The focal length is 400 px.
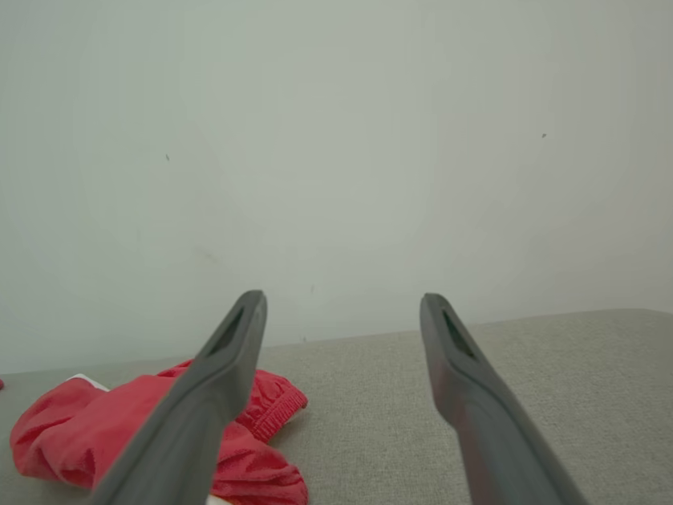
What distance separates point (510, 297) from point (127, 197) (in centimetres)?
62.4

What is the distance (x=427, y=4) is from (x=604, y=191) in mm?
365

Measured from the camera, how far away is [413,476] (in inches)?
9.97

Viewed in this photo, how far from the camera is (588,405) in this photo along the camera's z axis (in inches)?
11.55

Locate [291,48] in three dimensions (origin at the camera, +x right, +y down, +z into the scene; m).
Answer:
(-0.062, -0.279, 0.537)

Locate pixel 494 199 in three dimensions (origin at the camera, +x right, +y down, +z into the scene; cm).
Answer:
(23.3, -7.8, 57.6)

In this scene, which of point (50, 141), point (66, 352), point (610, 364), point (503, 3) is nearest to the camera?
point (610, 364)

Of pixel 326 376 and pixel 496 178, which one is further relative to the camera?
pixel 496 178

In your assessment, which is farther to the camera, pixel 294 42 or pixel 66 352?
pixel 66 352

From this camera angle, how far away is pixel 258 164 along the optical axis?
0.59 meters

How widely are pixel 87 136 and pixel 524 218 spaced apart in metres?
0.67

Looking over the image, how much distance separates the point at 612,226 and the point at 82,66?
2.673 feet

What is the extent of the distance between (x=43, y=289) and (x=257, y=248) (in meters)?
0.39

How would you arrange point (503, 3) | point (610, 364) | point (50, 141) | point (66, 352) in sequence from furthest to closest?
point (66, 352) > point (50, 141) > point (503, 3) > point (610, 364)

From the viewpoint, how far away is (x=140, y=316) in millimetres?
679

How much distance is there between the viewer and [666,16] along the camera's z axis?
48.6cm

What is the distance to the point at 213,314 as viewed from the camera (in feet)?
2.19

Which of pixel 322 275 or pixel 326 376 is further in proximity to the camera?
pixel 322 275

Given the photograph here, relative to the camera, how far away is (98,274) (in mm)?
662

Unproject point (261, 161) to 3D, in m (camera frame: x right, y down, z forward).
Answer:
(-0.112, -0.134, 0.587)

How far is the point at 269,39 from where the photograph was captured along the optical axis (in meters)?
0.54

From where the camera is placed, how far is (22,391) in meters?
0.45

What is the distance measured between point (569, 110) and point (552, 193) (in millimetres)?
116
